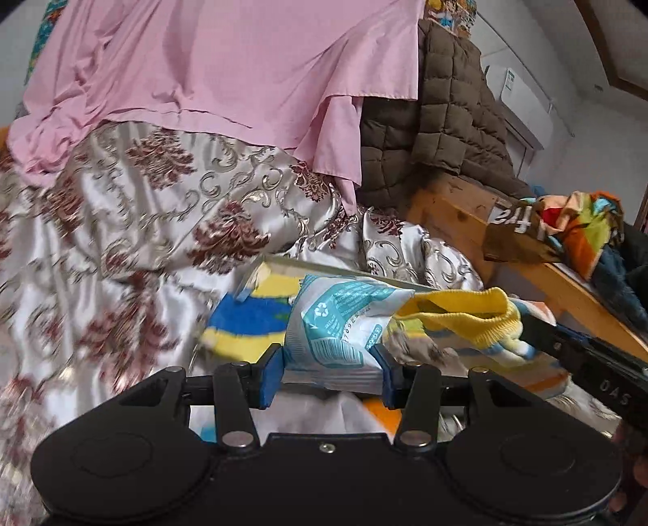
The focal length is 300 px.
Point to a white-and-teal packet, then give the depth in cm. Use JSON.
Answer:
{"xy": [338, 324], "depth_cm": 14.5}

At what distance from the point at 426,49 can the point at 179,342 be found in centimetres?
93.3

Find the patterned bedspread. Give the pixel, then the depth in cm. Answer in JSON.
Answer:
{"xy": [134, 227], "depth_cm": 42.3}

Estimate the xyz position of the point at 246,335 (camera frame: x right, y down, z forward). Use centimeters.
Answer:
(-10.3, 7.2, 37.5)

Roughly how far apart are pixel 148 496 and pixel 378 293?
0.138m

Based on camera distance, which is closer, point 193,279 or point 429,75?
point 193,279

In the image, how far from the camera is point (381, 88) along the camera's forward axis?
707 mm

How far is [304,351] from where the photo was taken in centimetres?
13.9

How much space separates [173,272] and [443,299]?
1.361ft

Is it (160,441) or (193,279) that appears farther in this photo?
(193,279)

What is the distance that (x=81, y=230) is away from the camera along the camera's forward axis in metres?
0.356

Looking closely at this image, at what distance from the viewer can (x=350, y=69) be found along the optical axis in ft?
2.312

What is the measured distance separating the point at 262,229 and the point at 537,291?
0.572 m

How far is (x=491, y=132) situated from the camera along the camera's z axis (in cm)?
80.7

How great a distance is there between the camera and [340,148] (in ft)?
2.465

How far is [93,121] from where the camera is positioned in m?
0.552

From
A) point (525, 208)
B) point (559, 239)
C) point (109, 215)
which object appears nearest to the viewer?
point (109, 215)

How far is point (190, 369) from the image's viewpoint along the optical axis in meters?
0.315

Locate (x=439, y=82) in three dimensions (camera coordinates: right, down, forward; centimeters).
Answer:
(30.2, -53.4, 65.5)
